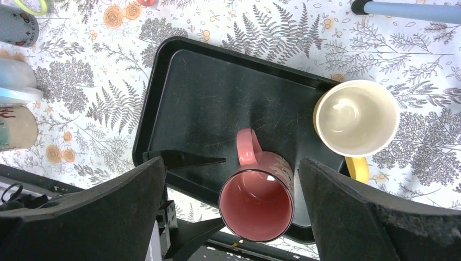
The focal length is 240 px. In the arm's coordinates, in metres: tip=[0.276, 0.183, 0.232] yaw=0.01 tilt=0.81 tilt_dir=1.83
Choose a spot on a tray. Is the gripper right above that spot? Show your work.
Tray: pixel (219, 92)
Spot straight below the gripper: (269, 130)
Gap right in the picture ≈ -0.080 m
Gap up in the picture ≈ 0.062 m
Picture right, in the arm's axes = (cos(yaw), sin(yaw)) = (cos(0.01), sin(0.01)) = (1.000, 0.010)
Picture up, in the arm's axes = (-sin(yaw), cos(yaw)) = (-0.010, 1.000)
Move = gap right × picture right + gap up × picture up = -0.080 × (1.000, 0.010) + 0.062 × (-0.010, 1.000) = (-0.081, 0.061) m
Goal = tip + move = (0.276, 0.183) + (-0.081, 0.061) = (0.195, 0.244) m
Length of the move = √((-0.081)² + 0.061²) = 0.101 m
Lined up (within 0.02 m)? 0.101 ≥ 0.02, so no
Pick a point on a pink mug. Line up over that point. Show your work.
Pink mug: pixel (256, 195)
Spot straight below the gripper: (269, 130)
Gap right in the picture ≈ -0.009 m
Gap up in the picture ≈ -0.080 m
Picture right, in the arm's axes = (cos(yaw), sin(yaw)) = (cos(0.01), sin(0.01)) = (1.000, 0.010)
Picture up, in the arm's axes = (-sin(yaw), cos(yaw)) = (-0.010, 1.000)
Move = gap right × picture right + gap up × picture up = -0.009 × (1.000, 0.010) + (-0.080) × (-0.010, 1.000) = (-0.008, -0.080) m
Goal = tip + move = (0.276, 0.183) + (-0.008, -0.080) = (0.268, 0.103) m
Length of the move = √((-0.008)² + (-0.080)²) = 0.080 m
Lined up before the move (within 0.02 m)? 0.080 ≥ 0.02, so no
